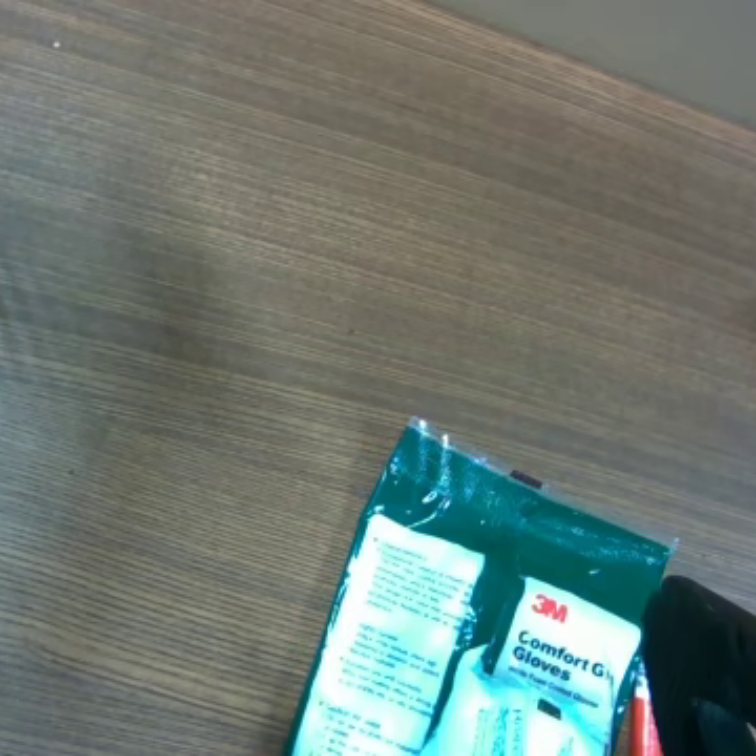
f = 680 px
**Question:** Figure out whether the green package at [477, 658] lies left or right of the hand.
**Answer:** right

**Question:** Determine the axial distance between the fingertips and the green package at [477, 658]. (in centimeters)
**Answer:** 13.1

